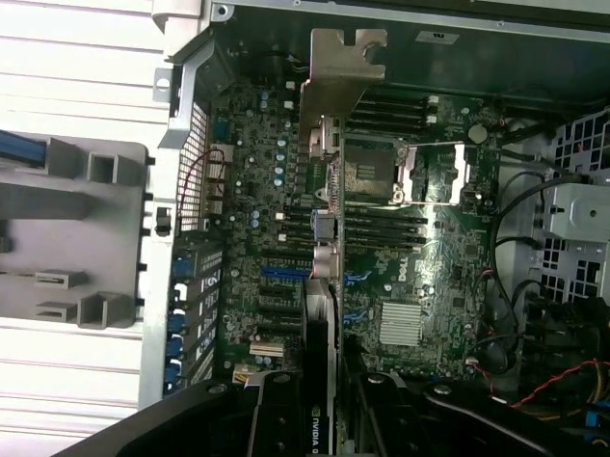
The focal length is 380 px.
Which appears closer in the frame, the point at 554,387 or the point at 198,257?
the point at 198,257

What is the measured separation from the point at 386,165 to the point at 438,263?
11.9cm

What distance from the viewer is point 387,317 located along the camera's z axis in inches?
15.91

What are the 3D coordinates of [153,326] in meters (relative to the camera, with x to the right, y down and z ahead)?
(-0.103, 0.067, 0.257)

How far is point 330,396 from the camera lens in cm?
12.8

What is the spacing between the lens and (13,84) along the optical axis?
1.392 ft

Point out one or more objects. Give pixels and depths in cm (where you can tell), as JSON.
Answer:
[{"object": "gpu", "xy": [324, 230]}, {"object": "motherboard", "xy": [252, 190], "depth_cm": 40.3}]

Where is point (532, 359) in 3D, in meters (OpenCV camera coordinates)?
(0.214, 0.123, 0.352)

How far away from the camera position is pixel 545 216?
33.3 cm

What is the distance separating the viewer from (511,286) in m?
0.42

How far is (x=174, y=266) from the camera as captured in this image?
0.863 feet

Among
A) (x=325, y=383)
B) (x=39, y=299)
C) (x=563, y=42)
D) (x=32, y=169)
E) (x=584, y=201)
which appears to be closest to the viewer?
(x=325, y=383)

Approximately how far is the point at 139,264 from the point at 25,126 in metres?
0.20

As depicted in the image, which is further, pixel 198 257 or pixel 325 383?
pixel 198 257

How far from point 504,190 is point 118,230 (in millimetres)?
411

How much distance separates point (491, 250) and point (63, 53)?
0.52 m

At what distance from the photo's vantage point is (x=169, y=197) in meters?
0.26

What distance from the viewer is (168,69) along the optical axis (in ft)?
0.88
